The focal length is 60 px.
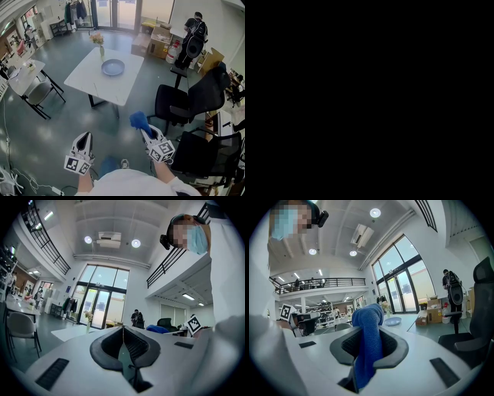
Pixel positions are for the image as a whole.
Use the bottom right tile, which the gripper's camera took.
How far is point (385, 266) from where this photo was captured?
3.80m

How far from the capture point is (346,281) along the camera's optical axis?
4600mm

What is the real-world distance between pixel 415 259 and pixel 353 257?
16.377 feet

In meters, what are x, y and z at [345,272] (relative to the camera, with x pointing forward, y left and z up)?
(4.754, 2.292, 2.209)

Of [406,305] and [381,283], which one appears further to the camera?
[381,283]

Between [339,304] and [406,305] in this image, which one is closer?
[406,305]

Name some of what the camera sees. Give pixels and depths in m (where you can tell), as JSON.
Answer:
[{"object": "cloth", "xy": [368, 334]}, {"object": "plate", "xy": [392, 321], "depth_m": 0.766}]

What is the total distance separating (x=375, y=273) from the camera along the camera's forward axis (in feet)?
15.52

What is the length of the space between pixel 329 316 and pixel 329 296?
2275 mm

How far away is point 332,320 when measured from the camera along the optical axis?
3466mm

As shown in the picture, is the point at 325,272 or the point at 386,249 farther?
the point at 325,272

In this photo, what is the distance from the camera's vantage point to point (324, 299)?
16.986ft

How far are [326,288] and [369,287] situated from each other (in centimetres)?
339.7

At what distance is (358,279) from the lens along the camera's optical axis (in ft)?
17.19

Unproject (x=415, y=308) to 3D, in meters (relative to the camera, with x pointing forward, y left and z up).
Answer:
(2.497, -2.245, -0.566)

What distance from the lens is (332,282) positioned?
409.7cm

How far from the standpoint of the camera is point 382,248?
3248 millimetres

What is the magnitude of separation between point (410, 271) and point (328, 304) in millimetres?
5431
